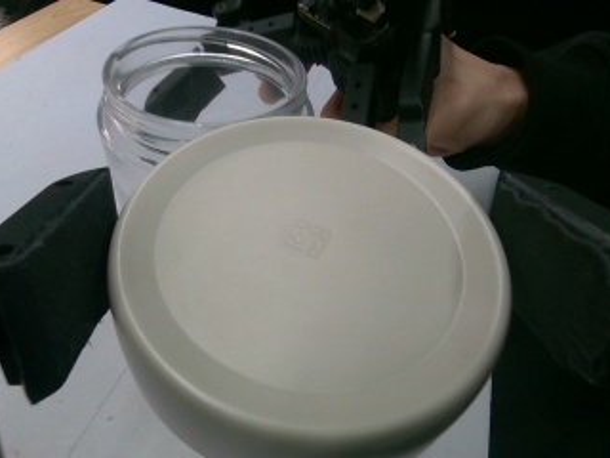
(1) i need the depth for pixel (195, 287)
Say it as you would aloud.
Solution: seven centimetres
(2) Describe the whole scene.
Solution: A large, round off-white object, which looks like a lid, is held close to the camera between two dark gripper jaws. Behind it, an open clear jar stands on a white surface. In the background are a person's hand with a dark sleeve and some black mechanical equipment.
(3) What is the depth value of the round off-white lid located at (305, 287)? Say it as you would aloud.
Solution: eight centimetres
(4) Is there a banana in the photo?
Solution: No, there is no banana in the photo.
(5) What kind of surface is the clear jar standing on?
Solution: A flat, white surface
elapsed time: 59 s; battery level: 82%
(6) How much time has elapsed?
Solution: 59 seconds
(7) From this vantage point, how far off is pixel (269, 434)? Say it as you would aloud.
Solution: six centimetres
